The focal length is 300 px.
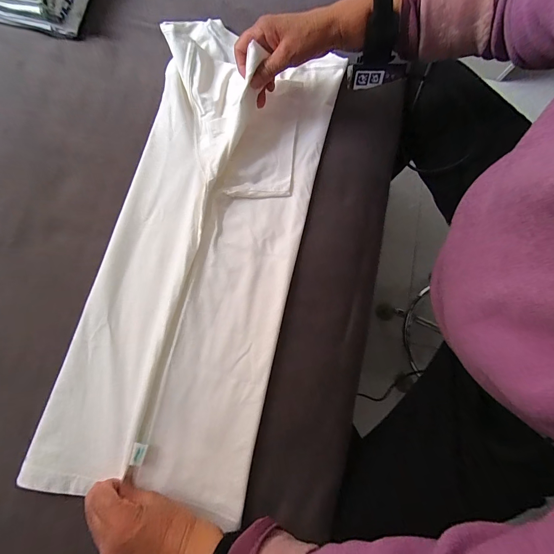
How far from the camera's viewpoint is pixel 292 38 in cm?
33.3

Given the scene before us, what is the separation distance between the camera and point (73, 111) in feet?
1.414

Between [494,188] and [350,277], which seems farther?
[350,277]

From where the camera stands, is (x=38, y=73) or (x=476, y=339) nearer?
(x=476, y=339)

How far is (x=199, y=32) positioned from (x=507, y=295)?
20.81 inches

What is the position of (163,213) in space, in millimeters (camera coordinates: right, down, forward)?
(-160, -90, 405)

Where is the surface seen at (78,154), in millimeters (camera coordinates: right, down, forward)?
(-301, -186, 426)

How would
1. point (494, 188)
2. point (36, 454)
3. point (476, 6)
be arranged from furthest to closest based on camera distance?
1. point (36, 454)
2. point (476, 6)
3. point (494, 188)

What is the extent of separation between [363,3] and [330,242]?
28.7cm

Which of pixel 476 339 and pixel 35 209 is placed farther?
pixel 35 209

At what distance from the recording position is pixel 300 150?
43.2 cm

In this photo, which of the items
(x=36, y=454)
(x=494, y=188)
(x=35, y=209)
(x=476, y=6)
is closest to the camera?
(x=494, y=188)

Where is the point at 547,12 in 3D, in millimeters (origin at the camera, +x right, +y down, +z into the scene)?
(237, -232, 251)

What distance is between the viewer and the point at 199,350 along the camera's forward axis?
392mm

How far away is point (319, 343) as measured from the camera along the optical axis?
41.3 cm

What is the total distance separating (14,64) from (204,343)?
52.3 cm

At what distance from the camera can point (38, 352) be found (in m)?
0.394

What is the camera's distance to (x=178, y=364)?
15.21 inches

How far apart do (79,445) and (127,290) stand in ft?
0.636

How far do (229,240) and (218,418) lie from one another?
0.231 m

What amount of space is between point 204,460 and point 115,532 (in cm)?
10.6

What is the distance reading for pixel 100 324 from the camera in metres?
0.385

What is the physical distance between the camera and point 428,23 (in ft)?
1.038
